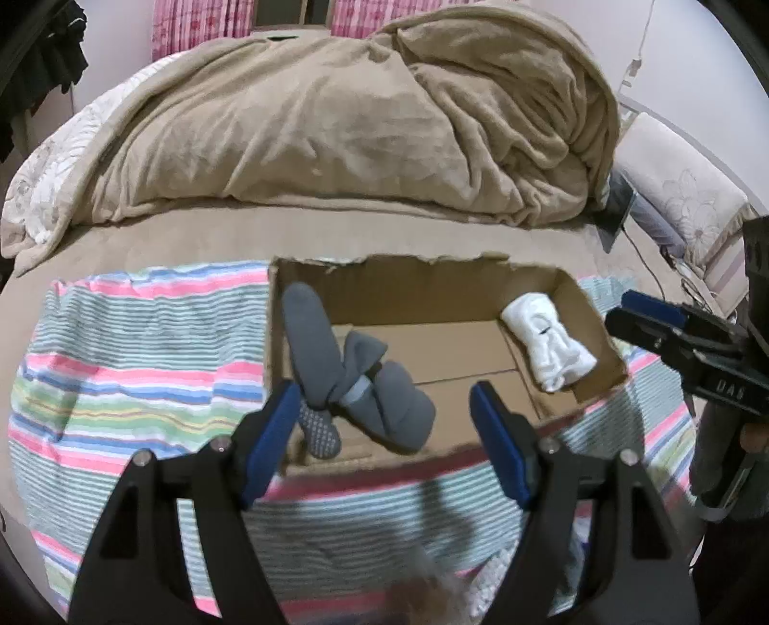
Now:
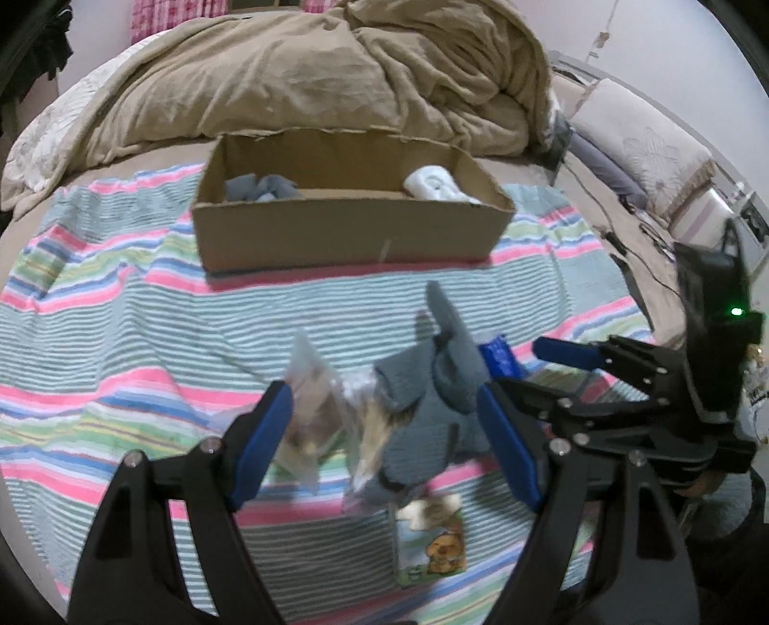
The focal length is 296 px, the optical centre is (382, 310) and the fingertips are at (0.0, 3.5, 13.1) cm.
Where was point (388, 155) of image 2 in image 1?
[490, 284]
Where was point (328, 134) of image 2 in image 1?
[425, 265]
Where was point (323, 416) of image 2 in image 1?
out of view
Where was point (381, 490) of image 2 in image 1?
out of view
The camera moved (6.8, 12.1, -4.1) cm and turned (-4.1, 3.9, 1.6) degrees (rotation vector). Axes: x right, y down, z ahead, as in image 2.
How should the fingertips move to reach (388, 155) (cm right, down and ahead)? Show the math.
Same point in image 1: (490, 284)
Lens distortion: too large to triangulate
Depth ≈ 27.6 cm
Right of the camera ≈ 0.6 cm
Down from the camera ≈ -16.1 cm
Offset = (right, down, depth) − fingertips = (0.6, -16.1, 27.6) − (0.0, 3.5, 13.1) = (0.6, -19.6, 14.5) cm
Between the fingers? no
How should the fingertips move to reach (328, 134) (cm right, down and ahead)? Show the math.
Same point in image 1: (425, 265)
Lens distortion: too large to triangulate
Depth ≈ 24.3 cm
Right of the camera ≈ -5.2 cm
Down from the camera ≈ -16.8 cm
Offset = (right, down, depth) − fingertips = (-5.2, -16.8, 24.3) − (0.0, 3.5, 13.1) = (-5.2, -20.3, 11.2) cm
Between the fingers? no
